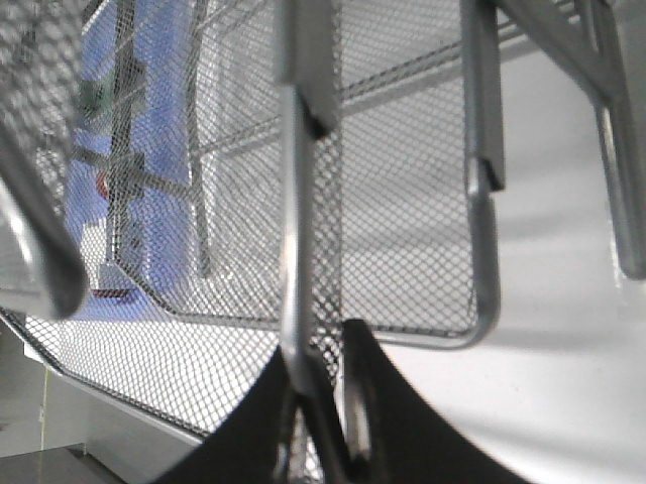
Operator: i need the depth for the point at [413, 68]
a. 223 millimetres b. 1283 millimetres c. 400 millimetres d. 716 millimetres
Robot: a
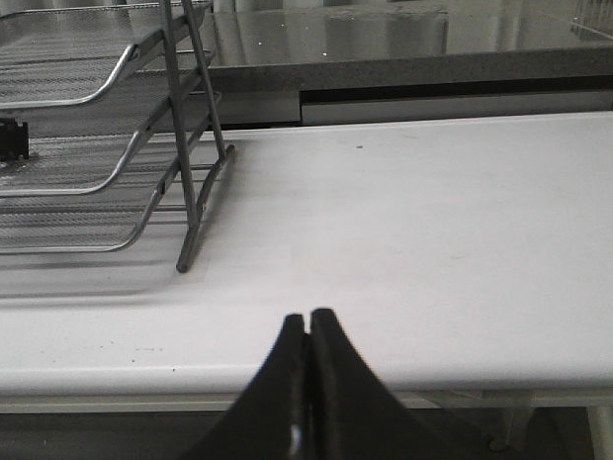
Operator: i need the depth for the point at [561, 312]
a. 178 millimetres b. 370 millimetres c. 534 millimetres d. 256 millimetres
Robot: b
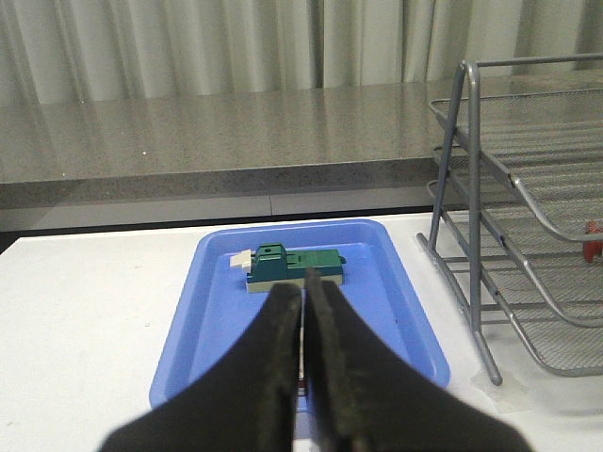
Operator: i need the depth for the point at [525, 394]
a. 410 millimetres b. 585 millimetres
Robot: a
